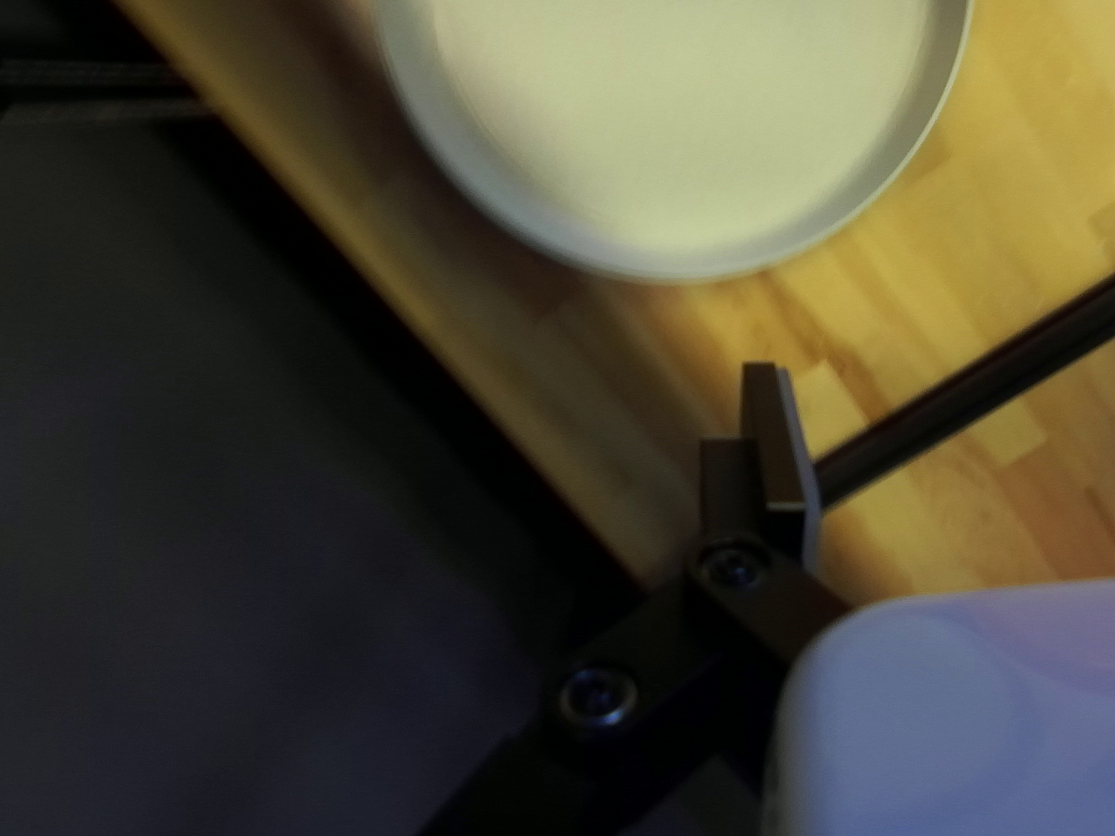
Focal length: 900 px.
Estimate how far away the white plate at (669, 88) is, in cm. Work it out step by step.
Actual size ≈ 21.4 cm
Opposite edges: (404, 106), (939, 106)
Size in pixels = 939 - 404 = 535 px
Depth = focal length * actual size / size in pixels = 900 * 21.4 / 535 = 36.0 cm
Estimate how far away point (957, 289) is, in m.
0.40
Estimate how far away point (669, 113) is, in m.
0.37
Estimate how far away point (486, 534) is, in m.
0.47
